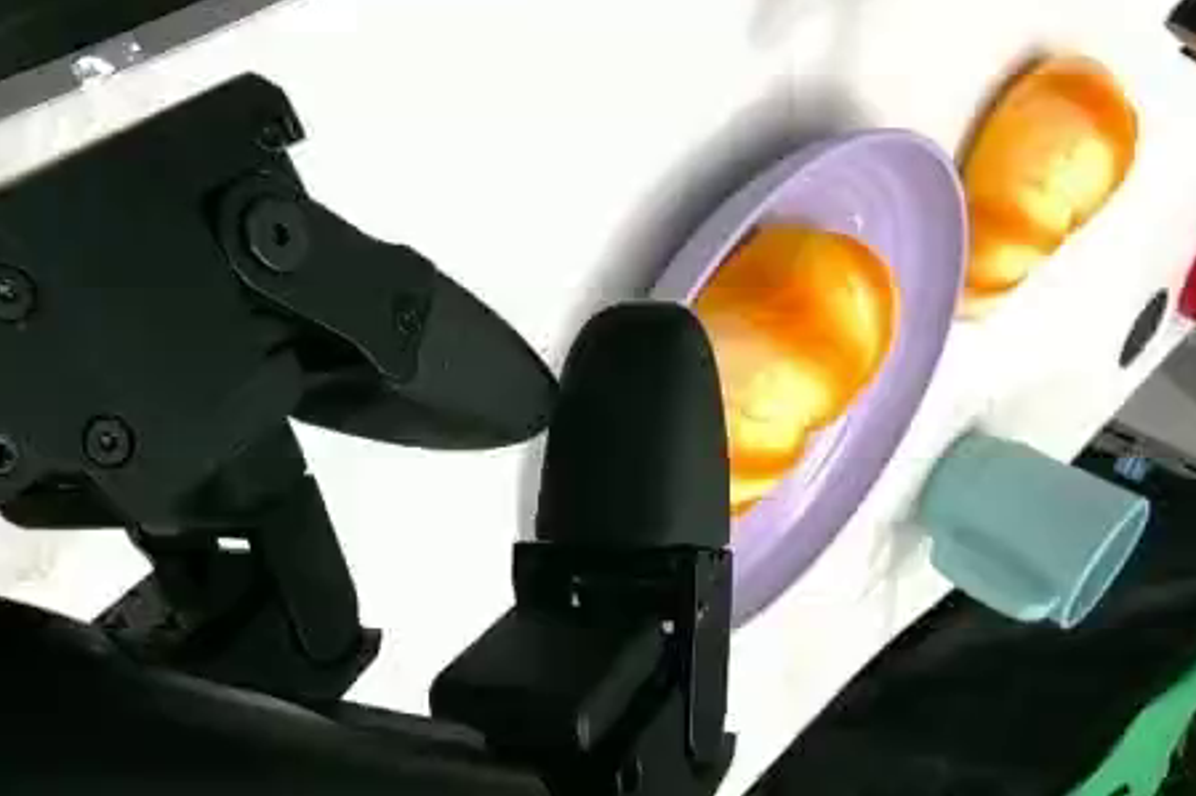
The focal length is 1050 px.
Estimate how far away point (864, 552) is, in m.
0.555
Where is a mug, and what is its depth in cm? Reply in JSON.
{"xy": [1024, 531], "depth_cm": 52.7}
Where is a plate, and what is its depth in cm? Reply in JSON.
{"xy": [917, 185], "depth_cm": 35.5}
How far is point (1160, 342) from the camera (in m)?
0.763
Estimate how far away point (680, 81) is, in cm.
27.4
